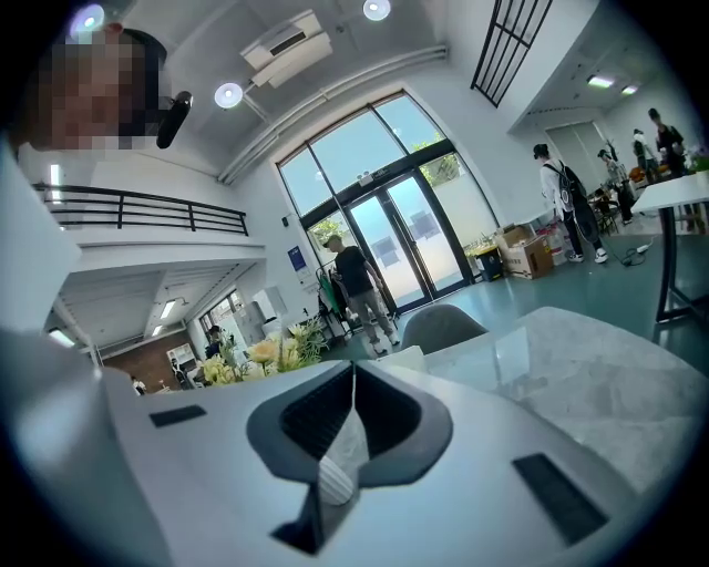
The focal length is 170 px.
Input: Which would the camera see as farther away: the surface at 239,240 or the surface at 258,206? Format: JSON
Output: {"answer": "surface at 258,206"}
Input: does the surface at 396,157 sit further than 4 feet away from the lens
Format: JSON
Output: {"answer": true}
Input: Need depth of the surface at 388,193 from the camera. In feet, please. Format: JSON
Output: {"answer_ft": 10.0}
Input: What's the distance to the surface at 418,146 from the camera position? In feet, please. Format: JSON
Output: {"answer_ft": 9.2}
